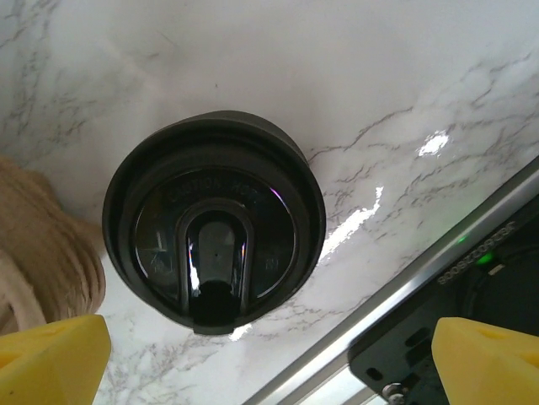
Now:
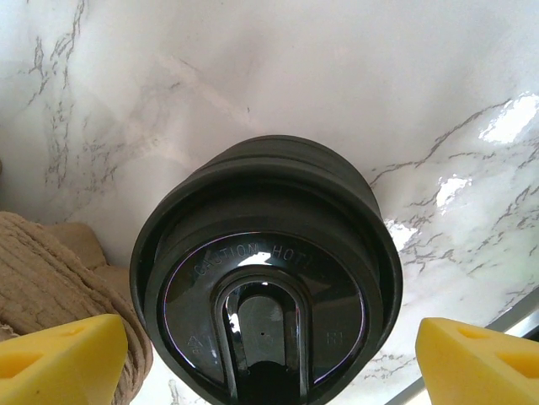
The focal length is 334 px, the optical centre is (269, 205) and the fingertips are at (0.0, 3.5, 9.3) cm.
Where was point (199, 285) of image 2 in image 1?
[168, 210]
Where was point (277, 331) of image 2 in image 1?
[228, 253]
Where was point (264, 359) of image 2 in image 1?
[214, 278]
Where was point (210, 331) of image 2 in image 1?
[172, 251]
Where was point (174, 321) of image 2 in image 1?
[143, 241]
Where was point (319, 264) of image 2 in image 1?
[266, 201]
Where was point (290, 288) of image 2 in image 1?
[242, 217]
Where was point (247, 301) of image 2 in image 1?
[206, 226]
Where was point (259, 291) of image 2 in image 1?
[218, 218]
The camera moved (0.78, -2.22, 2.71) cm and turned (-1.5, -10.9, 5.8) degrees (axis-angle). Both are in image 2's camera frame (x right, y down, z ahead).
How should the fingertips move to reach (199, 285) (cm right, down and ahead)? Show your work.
Match in image 1: (168, 210)
Lens distortion: small
Corrected for the turn = (168, 210) rotated by (1.5, 10.9, -5.8) degrees = (235, 208)
Parallax in y = 208 - 285 = -77 px
Pixels from centre = 208 - 205 = 3 px
Depth = (focal length * move down - pixels from centre * move ahead) / parallax = (334 * (-2.22) - 3 * 2.71) / (-77) = (-741.48 - 8.13) / (-77) = -749.61 / (-77) = 9.7 cm
Right of the camera = (x - centre x) * depth / focal length = (199 - 269) * 9.7 / 334 = -2.0 cm
Down from the camera = (y - centre y) * depth / focal length = (285 - 205) * 9.7 / 334 = 2.3 cm
From the fingertips = (right, down, depth) - fingertips = (-2.0, 2.3, 9.7) - (0.0, 3.5, 9.3) = (-2.0, -1.2, 0.4) cm
Between the fingers? maybe
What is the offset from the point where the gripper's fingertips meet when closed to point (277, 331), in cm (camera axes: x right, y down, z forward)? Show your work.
Match in image 1: (228, 253)
Lens distortion: small
Corrected for the turn = (228, 253) rotated by (1.5, 10.9, -5.8) degrees = (296, 245)
Parallax in y = 245 - 331 = -86 px
Pixels from centre = 245 - 205 = 40 px
Depth = (focal length * move down - pixels from centre * move ahead) / parallax = (334 * (-2.22) - 40 * 2.71) / (-86) = (-741.48 - 108.4) / (-86) = -849.88 / (-86) = 9.9 cm
Right of the camera = (x - centre x) * depth / focal length = (277 - 269) * 9.9 / 334 = 0.2 cm
Down from the camera = (y - centre y) * depth / focal length = (331 - 205) * 9.9 / 334 = 3.7 cm
From the fingertips = (right, down, depth) - fingertips = (0.2, 3.7, 9.9) - (0.0, 3.5, 9.3) = (0.2, 0.2, 0.6) cm
Between the fingers? yes
